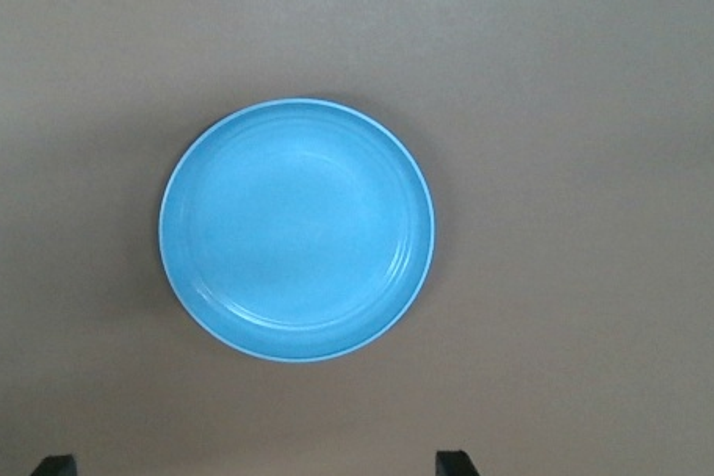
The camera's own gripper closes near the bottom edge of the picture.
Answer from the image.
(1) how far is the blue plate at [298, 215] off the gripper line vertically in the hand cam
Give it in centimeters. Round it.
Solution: 4 up
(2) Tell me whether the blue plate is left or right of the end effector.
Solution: right
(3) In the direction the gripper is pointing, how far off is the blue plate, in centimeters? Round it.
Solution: 29
